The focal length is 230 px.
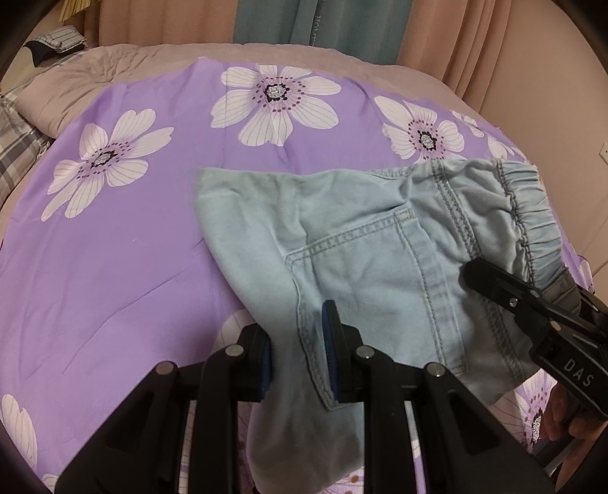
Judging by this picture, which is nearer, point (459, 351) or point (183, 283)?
point (459, 351)

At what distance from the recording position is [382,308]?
0.378 feet

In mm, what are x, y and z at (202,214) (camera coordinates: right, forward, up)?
(-54, 114, 18)

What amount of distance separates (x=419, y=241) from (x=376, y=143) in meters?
0.259

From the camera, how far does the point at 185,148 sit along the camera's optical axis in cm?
28.1

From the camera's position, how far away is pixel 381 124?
0.335 m

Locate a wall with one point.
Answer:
(551, 114)

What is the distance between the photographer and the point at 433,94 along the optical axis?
646mm

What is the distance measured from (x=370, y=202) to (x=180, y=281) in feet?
0.499

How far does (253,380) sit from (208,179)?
0.347 feet

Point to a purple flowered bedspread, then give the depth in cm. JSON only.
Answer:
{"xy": [113, 266], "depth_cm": 16.0}

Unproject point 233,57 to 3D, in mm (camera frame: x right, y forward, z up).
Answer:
(-229, 535, 616)

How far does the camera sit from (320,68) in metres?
0.549

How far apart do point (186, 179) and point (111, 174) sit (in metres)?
0.134

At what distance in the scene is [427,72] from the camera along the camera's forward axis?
0.848 meters

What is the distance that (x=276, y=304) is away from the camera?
0.345 ft

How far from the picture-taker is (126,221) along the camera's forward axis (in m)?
0.192

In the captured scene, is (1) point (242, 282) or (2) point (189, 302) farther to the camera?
(2) point (189, 302)

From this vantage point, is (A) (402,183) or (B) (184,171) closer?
(A) (402,183)
